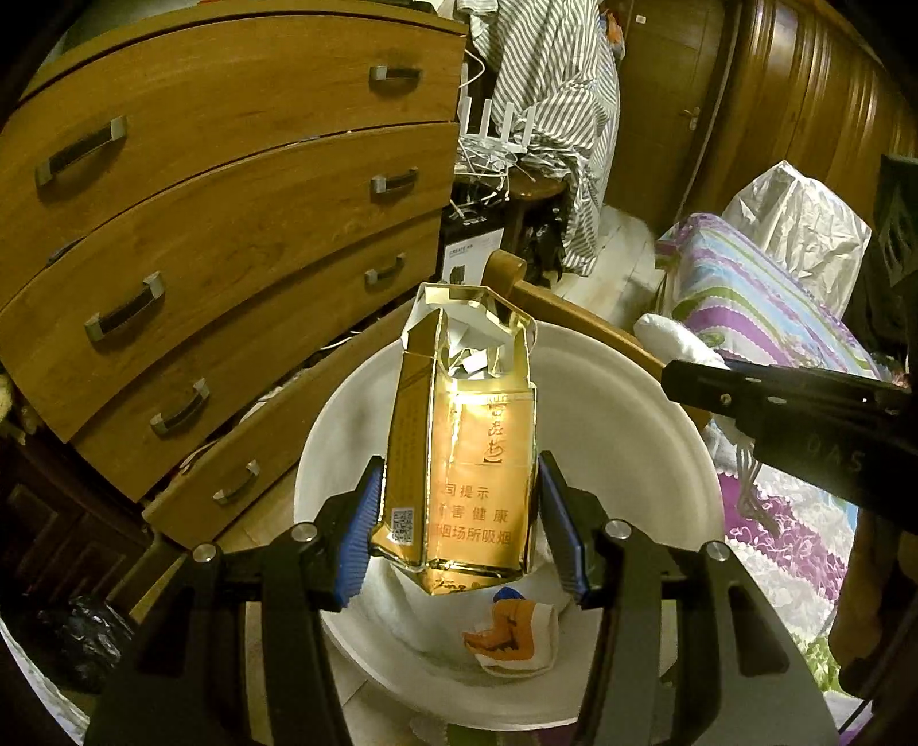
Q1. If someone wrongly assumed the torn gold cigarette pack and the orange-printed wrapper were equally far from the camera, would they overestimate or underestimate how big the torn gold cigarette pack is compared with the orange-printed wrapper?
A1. Overestimate.

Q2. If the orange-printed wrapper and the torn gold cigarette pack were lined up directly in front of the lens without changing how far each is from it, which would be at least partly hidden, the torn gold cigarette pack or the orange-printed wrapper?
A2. The orange-printed wrapper.

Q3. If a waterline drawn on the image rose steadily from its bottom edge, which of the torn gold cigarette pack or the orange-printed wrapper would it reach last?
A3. The torn gold cigarette pack.

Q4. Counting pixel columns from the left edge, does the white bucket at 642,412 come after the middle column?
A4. Yes.

